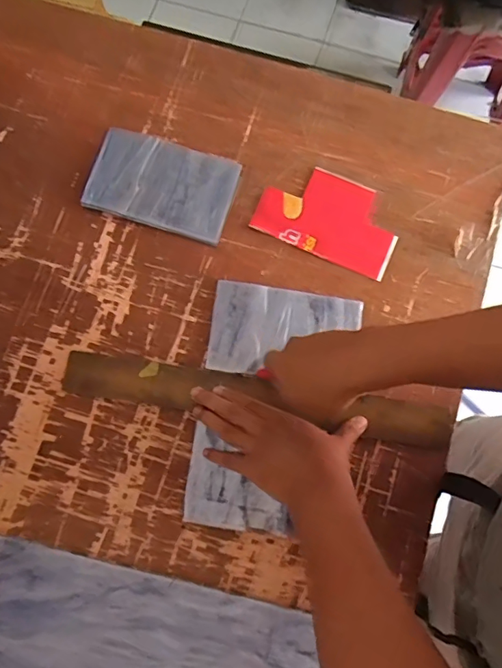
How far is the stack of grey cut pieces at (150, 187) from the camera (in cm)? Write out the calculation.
Edge pixels: (93, 164), (231, 205)
Real span: about 17.3 cm
Apparent span = sqrt((231 - 93)^2 + (205 - 164)^2) = 144 px
Focal length: about 490 px
Distance from the camera = focal length * real span / apparent span = 490 * 17.3 / 144 = 58.9 cm
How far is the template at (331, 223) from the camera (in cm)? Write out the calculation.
Edge pixels: (262, 192), (395, 246)
Real span: about 17.3 cm
Apparent span = sqrt((395 - 262)^2 + (246 - 192)^2) = 144 px
Distance from the camera = focal length * real span / apparent span = 490 * 17.3 / 144 = 58.9 cm
